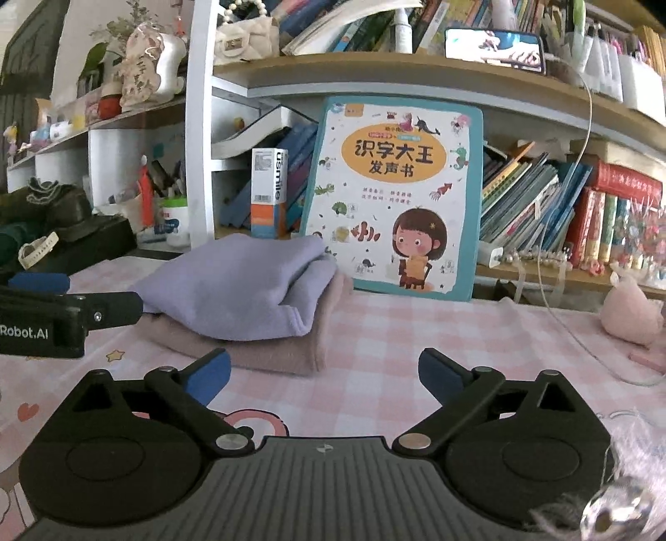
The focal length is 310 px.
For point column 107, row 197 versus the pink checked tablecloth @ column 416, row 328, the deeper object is point column 107, row 197.
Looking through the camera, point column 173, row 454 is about 4.8 cm away.
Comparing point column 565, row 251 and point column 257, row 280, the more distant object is point column 565, row 251.
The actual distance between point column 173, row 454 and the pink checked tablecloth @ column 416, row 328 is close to 29.7 cm.
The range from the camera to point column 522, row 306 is 34.7 cm.
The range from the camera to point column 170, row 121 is 68.6 cm.
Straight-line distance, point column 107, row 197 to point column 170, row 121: 26.5 cm.
